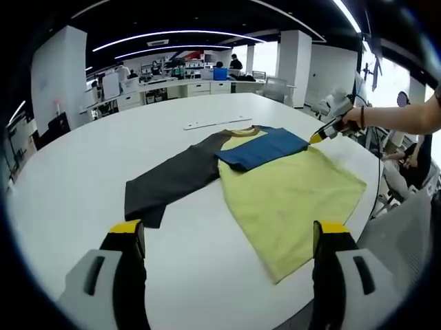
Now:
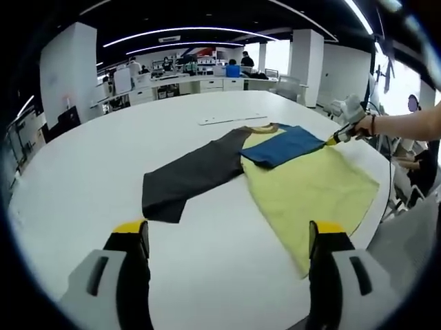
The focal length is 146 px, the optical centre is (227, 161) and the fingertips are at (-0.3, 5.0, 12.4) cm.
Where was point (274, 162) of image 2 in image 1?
[249, 165]
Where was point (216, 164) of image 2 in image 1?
[194, 169]
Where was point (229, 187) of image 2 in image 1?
[205, 191]
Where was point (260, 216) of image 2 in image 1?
[233, 221]
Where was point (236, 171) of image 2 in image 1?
[213, 175]
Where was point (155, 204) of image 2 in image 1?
[137, 211]
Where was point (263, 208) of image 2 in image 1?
[236, 213]
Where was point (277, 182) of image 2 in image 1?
[251, 185]
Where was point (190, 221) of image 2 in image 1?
[170, 226]
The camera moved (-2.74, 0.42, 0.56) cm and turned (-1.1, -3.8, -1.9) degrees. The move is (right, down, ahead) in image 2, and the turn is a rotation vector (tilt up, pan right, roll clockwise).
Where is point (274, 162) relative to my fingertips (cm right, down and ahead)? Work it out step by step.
Same point in image 1: (249, 165)
Lens distortion: too large to triangulate
Estimated depth ≈ 31.4 cm
Right of the camera ≈ 10.6 cm
Down from the camera ≈ 0.3 cm
Offset = (right, down, depth) - fingertips = (10.6, 0.3, 31.4) - (-0.3, 5.0, 12.4) = (10.9, -4.7, 19.0) cm
Would the fingertips close on that exact spot? no
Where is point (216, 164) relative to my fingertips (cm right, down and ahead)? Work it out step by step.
Same point in image 1: (194, 169)
Lens distortion: too large to triangulate
Estimated depth ≈ 31.4 cm
Right of the camera ≈ -2.2 cm
Down from the camera ≈ 0.7 cm
Offset = (right, down, depth) - fingertips = (-2.2, 0.7, 31.4) - (-0.3, 5.0, 12.4) = (-1.9, -4.3, 19.0) cm
Would the fingertips close on that exact spot? no
